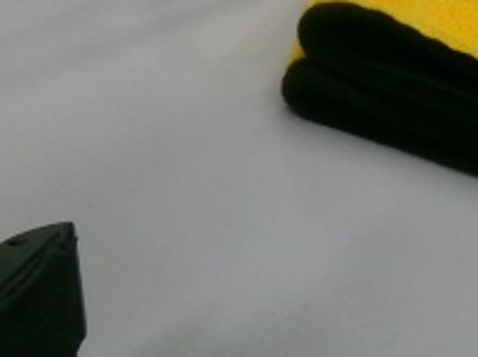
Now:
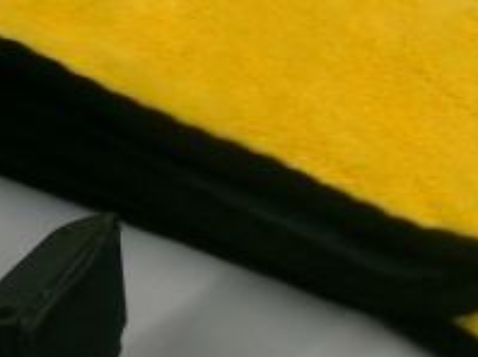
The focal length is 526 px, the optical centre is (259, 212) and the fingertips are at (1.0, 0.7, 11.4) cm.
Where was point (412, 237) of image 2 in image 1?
out of view
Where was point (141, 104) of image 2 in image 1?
[477, 59]
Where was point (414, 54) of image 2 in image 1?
out of view
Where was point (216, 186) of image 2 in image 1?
out of view
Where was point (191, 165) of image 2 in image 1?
out of view
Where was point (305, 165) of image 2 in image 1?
out of view
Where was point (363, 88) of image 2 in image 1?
out of view
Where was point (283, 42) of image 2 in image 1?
out of view
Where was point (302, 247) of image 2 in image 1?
out of view
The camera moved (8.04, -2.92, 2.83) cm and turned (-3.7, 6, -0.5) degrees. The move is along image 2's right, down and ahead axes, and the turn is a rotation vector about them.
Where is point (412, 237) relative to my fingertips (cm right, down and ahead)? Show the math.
Same point in image 1: out of view, so can't triangulate
Depth by eye: about 13.5 cm
Right of the camera = (x - centre x) * depth / focal length = (412 - 259) * 13.5 / 526 = 3.9 cm
Down from the camera = (y - centre y) * depth / focal length = (237 - 212) * 13.5 / 526 = 0.6 cm
From the fingertips = (right, down, depth) - fingertips = (3.9, 0.6, 13.5) - (1.0, 0.7, 11.4) = (2.9, -0.1, 2.1) cm
If I closed now, would that point be between the fingertips? no
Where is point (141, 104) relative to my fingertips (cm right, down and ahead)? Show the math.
Same point in image 1: (477, 59)
Lens distortion: small
Corrected for the turn = (477, 59) rotated by (3.7, -6, 0.5) degrees = (420, 30)
Parallax in x = 420 - 141 = 279 px
Pixels from centre = 420 - 259 = 161 px
Depth = (focal length * move right - pixels from centre * move ahead) / parallax = (526 * 8.04 - 161 * 2.83) / 279 = (4229.04 - 455.63) / 279 = 3773.41 / 279 = 13.5 cm
Right of the camera = (x - centre x) * depth / focal length = (141 - 259) * 13.5 / 526 = -3.0 cm
Down from the camera = (y - centre y) * depth / focal length = (104 - 212) * 13.5 / 526 = -2.8 cm
From the fingertips = (right, down, depth) - fingertips = (-3.0, -2.8, 13.5) - (1.0, 0.7, 11.4) = (-4.0, -3.5, 2.1) cm
If I closed now, would that point be between the fingertips? no
